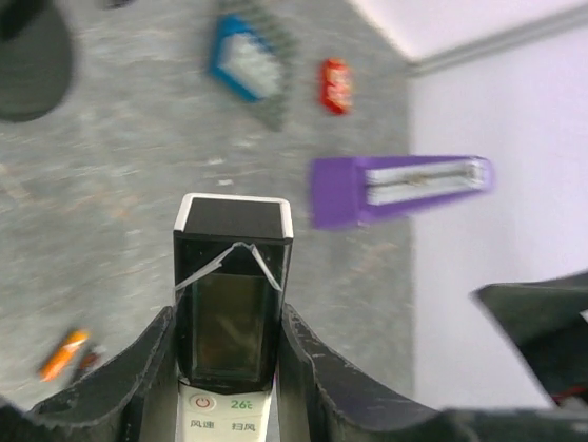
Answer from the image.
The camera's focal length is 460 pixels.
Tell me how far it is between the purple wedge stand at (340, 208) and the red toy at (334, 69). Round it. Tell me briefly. Close to 21 cm.
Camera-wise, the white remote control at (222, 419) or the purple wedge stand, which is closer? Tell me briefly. The white remote control, by the look of it.
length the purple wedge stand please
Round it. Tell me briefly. Around 21 cm, longest side.
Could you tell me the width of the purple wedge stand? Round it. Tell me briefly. Just about 7 cm.
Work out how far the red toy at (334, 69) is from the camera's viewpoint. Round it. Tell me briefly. Roughly 63 cm.
